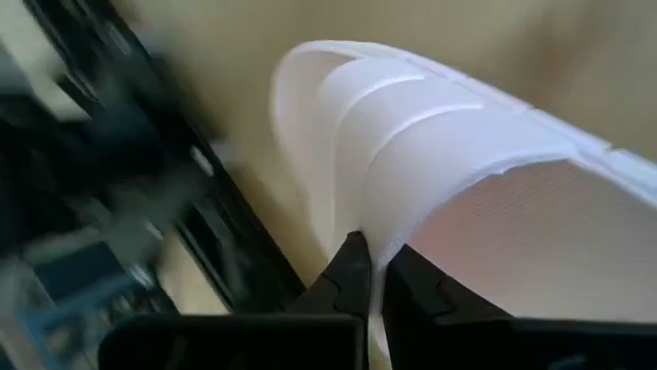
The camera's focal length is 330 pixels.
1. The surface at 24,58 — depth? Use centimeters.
34 cm
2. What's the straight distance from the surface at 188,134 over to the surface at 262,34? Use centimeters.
9 cm
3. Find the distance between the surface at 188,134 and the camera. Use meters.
0.24 m
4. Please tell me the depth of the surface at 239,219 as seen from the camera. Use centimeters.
24 cm
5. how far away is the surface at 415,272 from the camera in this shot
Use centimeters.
7 cm
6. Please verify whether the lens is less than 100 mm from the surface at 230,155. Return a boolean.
false
